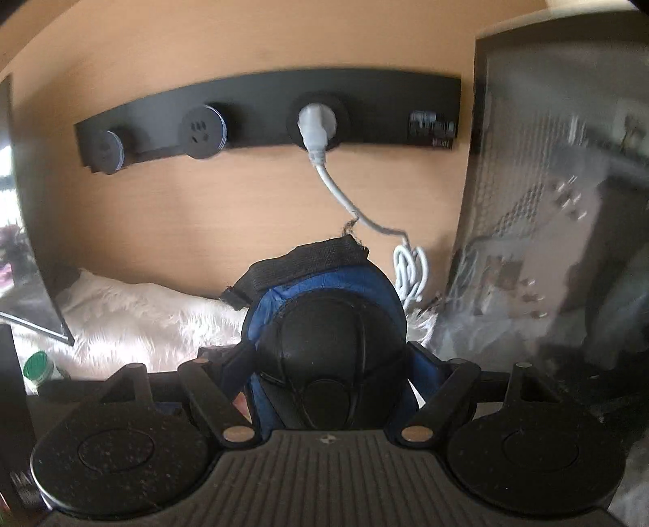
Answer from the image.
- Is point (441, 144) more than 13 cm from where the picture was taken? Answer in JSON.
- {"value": true}
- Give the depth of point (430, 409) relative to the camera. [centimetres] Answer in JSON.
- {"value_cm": 6.6}
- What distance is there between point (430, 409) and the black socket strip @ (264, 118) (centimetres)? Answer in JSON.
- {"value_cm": 30.5}
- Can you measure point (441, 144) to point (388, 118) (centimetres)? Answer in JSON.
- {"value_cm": 6.2}
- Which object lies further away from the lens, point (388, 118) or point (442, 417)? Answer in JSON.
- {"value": "point (388, 118)"}
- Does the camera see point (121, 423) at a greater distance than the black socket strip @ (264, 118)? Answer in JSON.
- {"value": false}
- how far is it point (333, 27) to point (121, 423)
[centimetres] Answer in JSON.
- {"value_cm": 33.6}
